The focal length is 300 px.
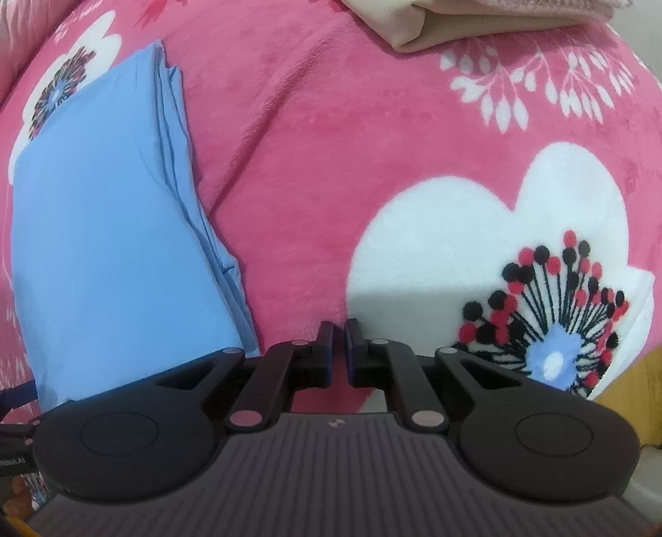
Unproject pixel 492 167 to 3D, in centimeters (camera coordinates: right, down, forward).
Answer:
(7.7, -4.2, 12.9)

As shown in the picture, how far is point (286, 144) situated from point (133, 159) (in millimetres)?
92

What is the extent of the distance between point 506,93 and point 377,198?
0.10 m

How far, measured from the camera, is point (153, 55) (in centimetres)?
17.3

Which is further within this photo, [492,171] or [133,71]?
[133,71]

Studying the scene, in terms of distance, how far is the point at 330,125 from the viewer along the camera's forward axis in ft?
0.49

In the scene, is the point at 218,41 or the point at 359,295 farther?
the point at 218,41

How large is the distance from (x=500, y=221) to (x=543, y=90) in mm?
90

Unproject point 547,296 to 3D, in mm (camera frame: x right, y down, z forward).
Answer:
(101, 20, 117)

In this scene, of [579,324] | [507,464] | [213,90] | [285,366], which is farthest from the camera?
[213,90]

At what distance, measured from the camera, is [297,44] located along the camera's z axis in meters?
0.16

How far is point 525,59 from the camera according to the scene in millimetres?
130

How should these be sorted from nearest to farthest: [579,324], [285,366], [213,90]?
[285,366], [579,324], [213,90]

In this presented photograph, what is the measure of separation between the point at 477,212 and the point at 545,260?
4.1 cm

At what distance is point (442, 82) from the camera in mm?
138

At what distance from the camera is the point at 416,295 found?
0.13 meters

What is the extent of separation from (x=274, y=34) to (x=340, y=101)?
8.1 cm

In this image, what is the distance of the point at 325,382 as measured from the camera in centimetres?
8.6

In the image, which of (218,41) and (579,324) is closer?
(579,324)

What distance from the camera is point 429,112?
13.8 centimetres

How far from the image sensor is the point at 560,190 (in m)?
0.12

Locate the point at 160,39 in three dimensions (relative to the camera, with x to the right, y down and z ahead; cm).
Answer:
(-14.4, -18.2, 18.4)

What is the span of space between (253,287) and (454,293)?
9.2cm
